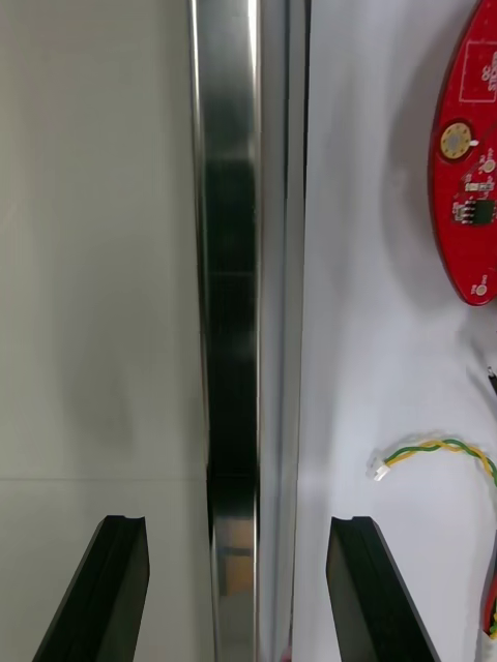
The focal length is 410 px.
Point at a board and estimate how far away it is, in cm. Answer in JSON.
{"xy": [471, 156], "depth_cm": 7.7}
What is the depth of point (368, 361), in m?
0.107
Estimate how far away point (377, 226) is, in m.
0.095
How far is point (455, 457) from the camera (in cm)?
11.7
